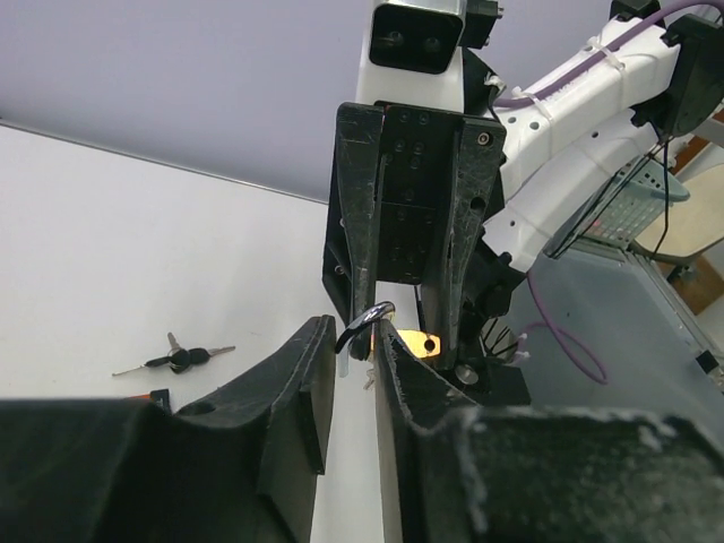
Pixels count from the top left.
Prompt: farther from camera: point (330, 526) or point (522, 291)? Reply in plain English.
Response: Given point (330, 526) and point (522, 291), the farther one from the lens is point (522, 291).

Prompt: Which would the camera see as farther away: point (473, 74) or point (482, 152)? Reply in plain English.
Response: Depth comparison of point (473, 74) and point (482, 152): the farther is point (473, 74).

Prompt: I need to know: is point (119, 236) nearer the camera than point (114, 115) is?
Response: yes

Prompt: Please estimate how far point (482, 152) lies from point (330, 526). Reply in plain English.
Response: Point (330, 526) lies at a distance from point (482, 152) of about 340 mm.

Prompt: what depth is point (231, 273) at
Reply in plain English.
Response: Point (231, 273) sits 571 mm from the camera.

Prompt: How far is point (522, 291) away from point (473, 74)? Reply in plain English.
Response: As the crow flies, point (522, 291) to point (473, 74) is 522 mm.

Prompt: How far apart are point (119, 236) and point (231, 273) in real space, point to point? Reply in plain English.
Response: Between point (119, 236) and point (231, 273), the distance is 147 mm.

